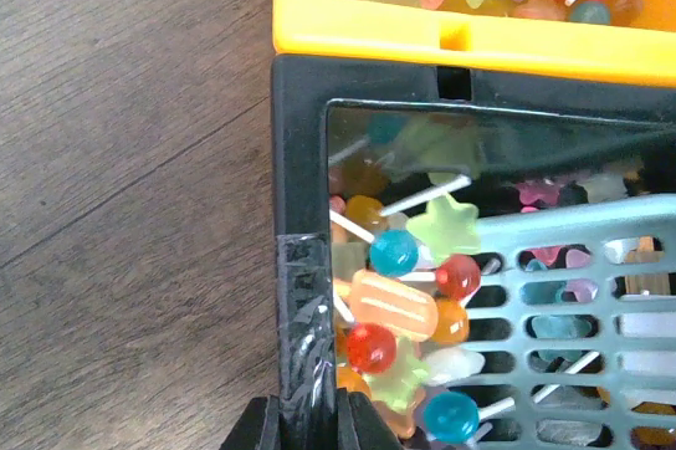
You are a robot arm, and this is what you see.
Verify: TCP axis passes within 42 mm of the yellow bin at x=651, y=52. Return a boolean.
False

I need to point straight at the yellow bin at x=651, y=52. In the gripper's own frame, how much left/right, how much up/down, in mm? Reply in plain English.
It's 71 mm right and 66 mm up in the gripper's frame.

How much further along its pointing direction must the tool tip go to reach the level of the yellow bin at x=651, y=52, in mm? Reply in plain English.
Approx. 36 mm.

